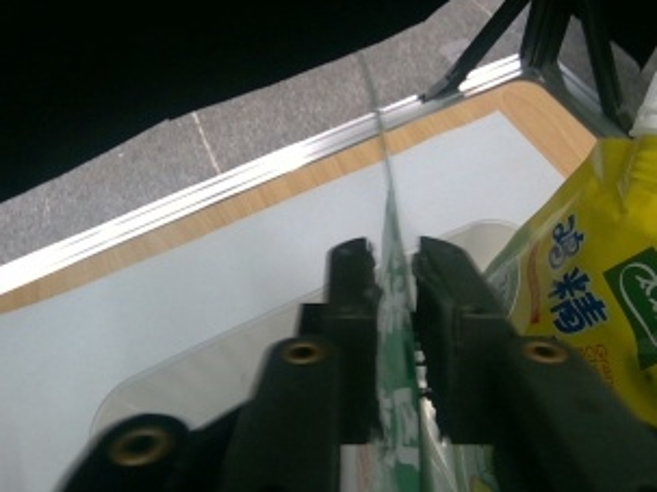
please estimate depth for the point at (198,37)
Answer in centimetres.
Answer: 108.6 centimetres
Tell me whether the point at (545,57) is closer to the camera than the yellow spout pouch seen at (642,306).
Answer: no
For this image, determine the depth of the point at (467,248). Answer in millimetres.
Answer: 254 millimetres
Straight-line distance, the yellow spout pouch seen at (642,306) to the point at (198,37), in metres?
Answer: 1.138 metres
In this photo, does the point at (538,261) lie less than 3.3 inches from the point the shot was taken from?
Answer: no
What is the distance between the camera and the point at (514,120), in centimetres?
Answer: 42.1 centimetres
